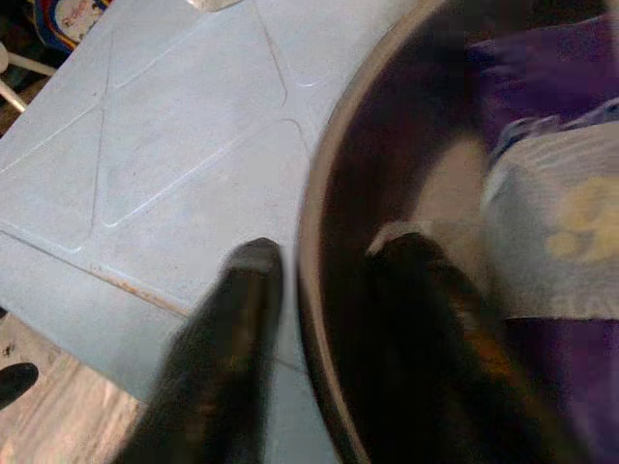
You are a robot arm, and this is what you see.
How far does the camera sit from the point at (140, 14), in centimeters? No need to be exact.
I'd say 27 centimeters.
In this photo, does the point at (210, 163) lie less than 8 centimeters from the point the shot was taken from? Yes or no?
no
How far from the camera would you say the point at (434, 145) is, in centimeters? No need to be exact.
Estimated at 11 centimeters.
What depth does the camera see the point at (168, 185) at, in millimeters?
I'd estimate 172 millimeters.
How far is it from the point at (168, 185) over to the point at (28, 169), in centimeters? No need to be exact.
roughly 12 centimeters
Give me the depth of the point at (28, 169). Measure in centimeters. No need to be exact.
Depth: 23 centimeters.
